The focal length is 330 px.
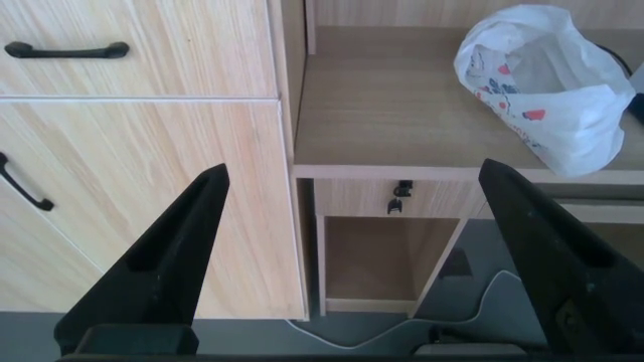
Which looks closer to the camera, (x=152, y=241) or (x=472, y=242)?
(x=152, y=241)

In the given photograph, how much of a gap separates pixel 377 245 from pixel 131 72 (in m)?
0.862

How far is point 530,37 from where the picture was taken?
0.634m

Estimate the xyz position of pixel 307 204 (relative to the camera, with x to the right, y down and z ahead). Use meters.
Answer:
(-0.028, 0.029, 0.659)

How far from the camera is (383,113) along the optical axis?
0.574 metres

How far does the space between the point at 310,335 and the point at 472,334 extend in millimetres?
503

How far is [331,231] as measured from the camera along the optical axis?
3.649 feet

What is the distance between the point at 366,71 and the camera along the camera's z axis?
2.157ft

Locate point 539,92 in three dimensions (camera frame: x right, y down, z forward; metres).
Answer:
(0.408, -0.185, 0.610)

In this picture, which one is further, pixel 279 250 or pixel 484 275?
pixel 484 275

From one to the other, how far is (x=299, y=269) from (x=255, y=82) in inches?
18.33

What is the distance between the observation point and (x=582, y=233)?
0.289 ft

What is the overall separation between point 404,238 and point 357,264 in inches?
7.17

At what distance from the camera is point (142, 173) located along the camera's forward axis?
20.22 inches

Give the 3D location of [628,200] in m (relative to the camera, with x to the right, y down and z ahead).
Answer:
(0.535, 0.017, 0.573)

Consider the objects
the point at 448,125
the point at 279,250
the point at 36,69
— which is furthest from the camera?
the point at 279,250

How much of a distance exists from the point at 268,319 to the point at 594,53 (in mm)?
1032

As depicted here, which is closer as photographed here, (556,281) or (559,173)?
(556,281)

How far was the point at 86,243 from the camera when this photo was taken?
0.678 m

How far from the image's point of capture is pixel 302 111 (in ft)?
1.892

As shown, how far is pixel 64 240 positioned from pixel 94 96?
1.392ft

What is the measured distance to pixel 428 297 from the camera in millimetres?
1090

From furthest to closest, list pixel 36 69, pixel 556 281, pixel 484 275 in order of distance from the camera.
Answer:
pixel 484 275, pixel 36 69, pixel 556 281
